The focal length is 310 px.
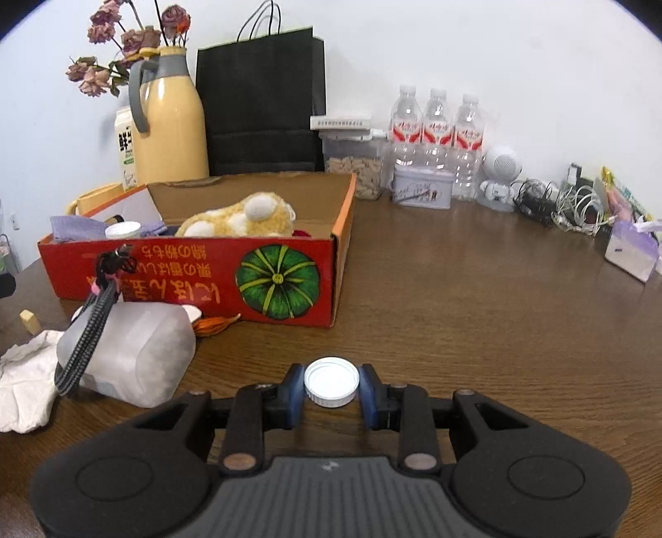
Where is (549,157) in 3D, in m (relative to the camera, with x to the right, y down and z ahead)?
(0.492, -0.320, 0.510)

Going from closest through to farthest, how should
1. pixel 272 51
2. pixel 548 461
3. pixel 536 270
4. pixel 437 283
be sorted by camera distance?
pixel 548 461 → pixel 437 283 → pixel 536 270 → pixel 272 51

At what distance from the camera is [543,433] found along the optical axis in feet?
0.186

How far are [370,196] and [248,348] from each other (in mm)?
401

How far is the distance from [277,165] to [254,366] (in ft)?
1.470

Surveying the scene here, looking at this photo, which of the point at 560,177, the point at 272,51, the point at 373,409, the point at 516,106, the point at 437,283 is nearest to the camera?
the point at 373,409

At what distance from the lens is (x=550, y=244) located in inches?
15.68

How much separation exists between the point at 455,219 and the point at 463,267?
0.577 ft

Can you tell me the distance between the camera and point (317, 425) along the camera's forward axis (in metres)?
0.156

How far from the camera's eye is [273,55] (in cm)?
41.8

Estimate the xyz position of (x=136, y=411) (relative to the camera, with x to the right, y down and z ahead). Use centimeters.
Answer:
(-12.0, 6.9, 15.2)

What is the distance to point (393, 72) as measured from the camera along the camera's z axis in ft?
1.612

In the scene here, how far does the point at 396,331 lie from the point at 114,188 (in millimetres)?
507

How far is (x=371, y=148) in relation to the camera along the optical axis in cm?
47.3

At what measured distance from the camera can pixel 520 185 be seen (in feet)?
1.746

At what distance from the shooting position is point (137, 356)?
139mm

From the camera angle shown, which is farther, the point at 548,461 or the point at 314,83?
the point at 314,83

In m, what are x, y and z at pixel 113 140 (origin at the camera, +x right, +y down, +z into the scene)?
(-0.642, -0.465, 0.645)

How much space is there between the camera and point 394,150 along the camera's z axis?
53.6 cm

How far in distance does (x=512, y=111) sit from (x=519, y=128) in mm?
40

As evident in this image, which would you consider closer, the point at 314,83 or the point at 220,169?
the point at 314,83

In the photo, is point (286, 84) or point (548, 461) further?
point (286, 84)

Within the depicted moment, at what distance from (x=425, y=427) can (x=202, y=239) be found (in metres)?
0.178
